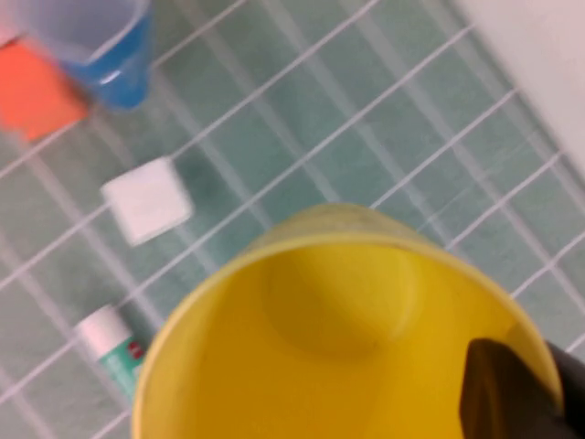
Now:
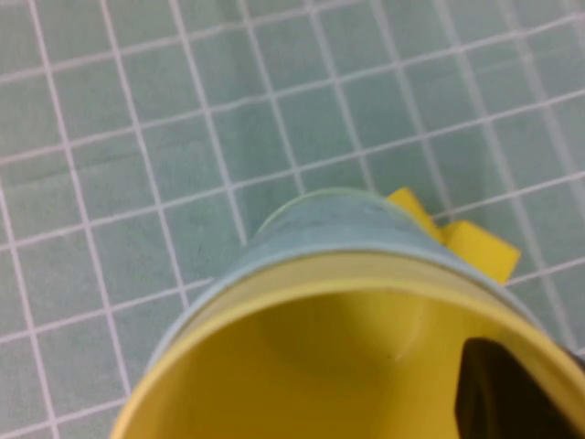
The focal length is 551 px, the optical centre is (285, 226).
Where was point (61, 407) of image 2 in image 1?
out of view
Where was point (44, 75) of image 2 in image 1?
out of view
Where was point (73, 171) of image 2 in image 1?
out of view
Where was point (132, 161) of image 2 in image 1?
out of view
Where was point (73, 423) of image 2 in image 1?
out of view
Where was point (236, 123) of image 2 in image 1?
out of view
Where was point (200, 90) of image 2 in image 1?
out of view
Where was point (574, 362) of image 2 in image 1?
on the gripper
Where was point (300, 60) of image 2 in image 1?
out of view
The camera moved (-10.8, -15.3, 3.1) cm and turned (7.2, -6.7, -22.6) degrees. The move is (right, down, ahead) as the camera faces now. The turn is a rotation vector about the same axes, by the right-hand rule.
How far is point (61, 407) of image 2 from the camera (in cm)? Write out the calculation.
Same point in image 1: out of view, so can't triangulate
Estimated depth ≈ 29.1 cm
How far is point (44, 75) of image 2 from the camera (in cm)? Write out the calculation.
Same point in image 1: out of view, so can't triangulate
Estimated depth ≈ 32.1 cm
